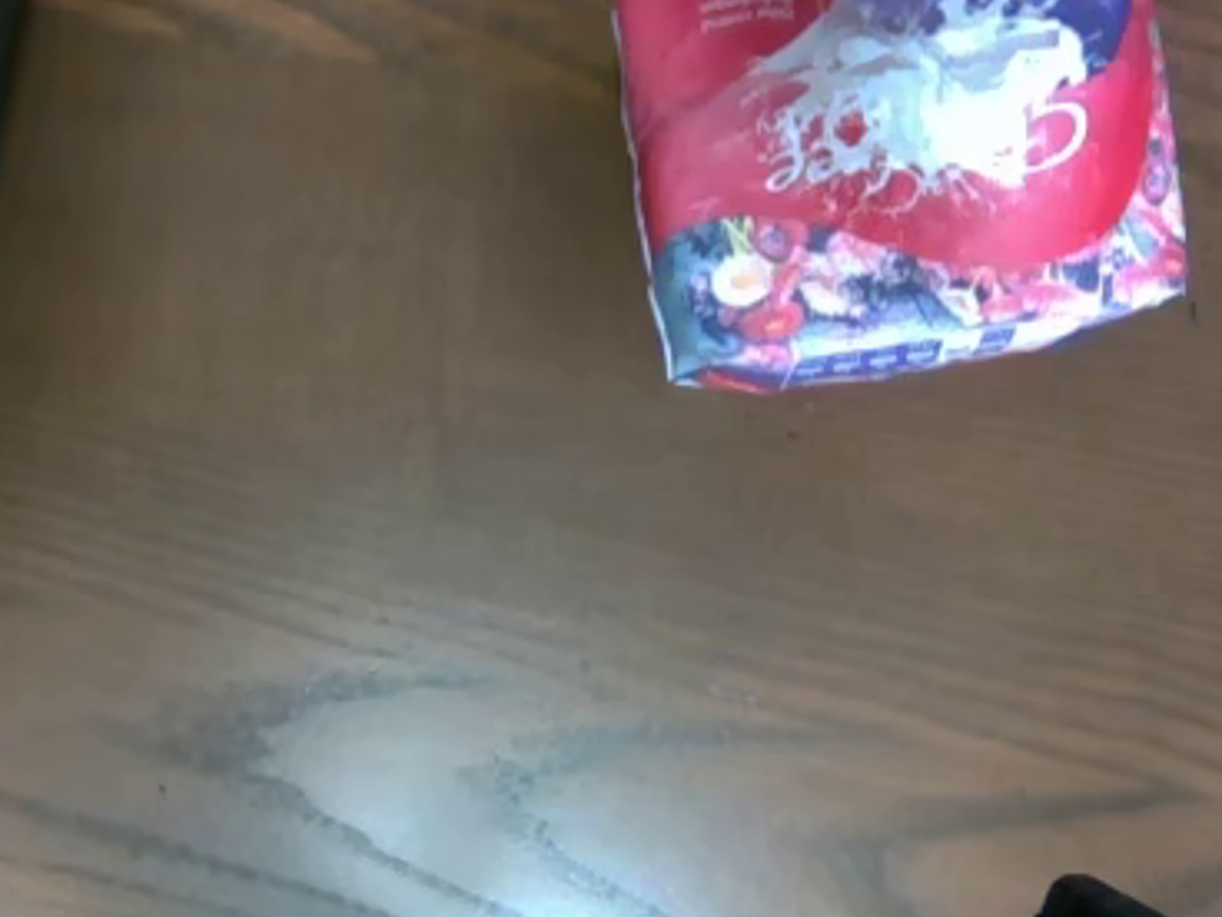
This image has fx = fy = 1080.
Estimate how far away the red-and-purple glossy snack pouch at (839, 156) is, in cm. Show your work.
True size ≈ 13.4 cm
Opposite edges: (639, 181), (1170, 117)
Size in the image = √((1170 − 639)² + (181 − 117)²) = 535 px
Distance = focal length × true size ÷ size in the image = 1080 × 13.4 ÷ 535 = 27.1 cm
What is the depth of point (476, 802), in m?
0.343
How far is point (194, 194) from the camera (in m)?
0.336
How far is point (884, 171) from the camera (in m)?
0.266
